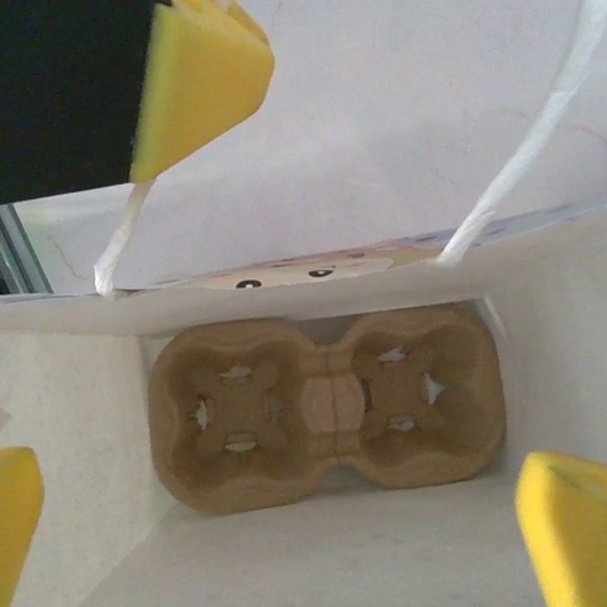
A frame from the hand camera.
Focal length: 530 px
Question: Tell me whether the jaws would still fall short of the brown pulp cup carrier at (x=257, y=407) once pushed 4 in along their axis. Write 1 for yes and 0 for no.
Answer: 1

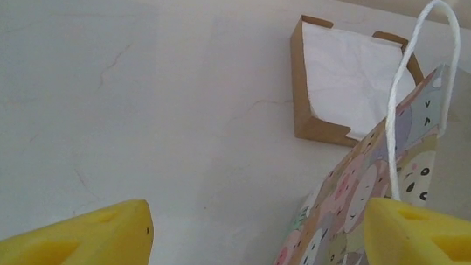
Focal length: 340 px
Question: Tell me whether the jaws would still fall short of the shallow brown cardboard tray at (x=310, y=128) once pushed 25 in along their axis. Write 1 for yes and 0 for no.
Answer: 0

